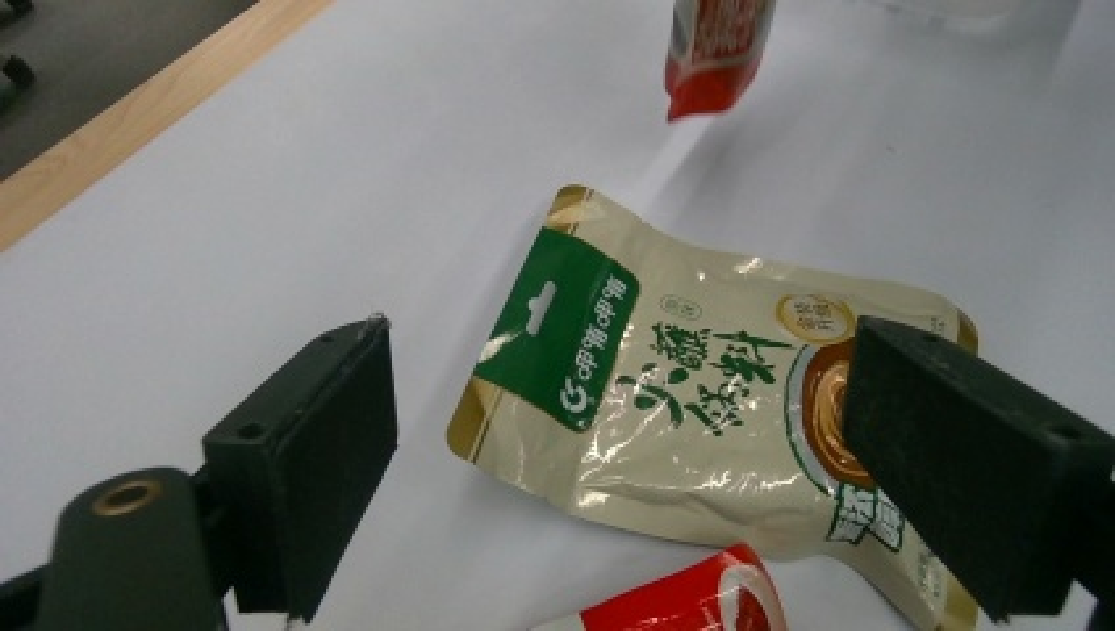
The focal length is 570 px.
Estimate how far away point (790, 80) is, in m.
0.303
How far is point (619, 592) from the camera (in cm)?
18.9
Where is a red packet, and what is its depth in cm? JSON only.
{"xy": [719, 38], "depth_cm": 20.6}
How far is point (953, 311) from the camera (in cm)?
22.4
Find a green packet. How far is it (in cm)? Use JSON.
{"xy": [648, 408], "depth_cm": 21.2}
